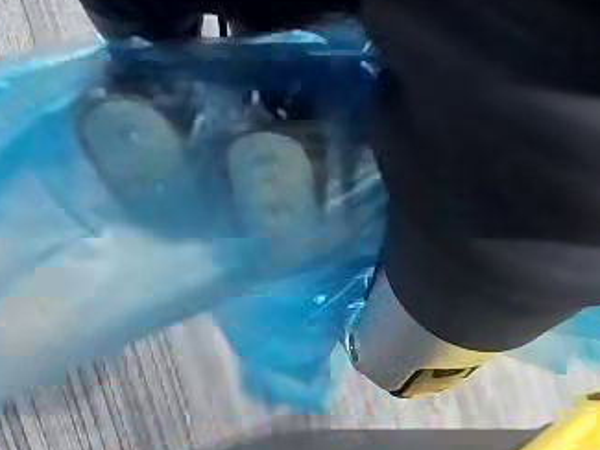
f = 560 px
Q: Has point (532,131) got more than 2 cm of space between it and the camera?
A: yep
